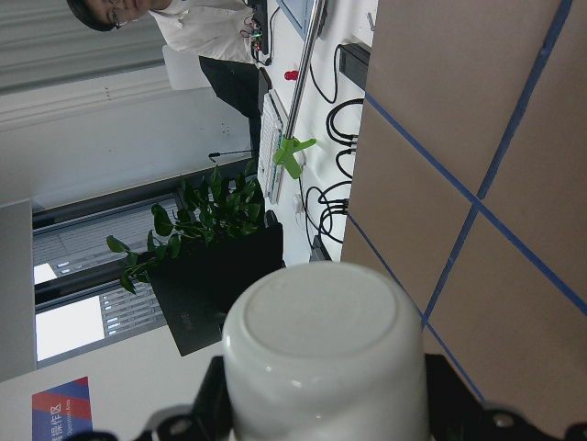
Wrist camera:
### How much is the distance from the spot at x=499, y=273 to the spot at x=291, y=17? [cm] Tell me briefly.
I'd say 66.7 cm.

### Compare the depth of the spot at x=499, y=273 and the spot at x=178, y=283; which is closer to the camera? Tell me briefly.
The spot at x=499, y=273 is closer to the camera.

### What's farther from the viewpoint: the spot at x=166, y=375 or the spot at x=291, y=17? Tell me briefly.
The spot at x=166, y=375 lies farther out.

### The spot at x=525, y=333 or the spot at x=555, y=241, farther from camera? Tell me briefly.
the spot at x=525, y=333

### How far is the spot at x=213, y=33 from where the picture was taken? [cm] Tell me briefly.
I'd estimate 143.9 cm.

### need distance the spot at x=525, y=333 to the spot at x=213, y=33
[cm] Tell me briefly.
My estimate is 134.7 cm.

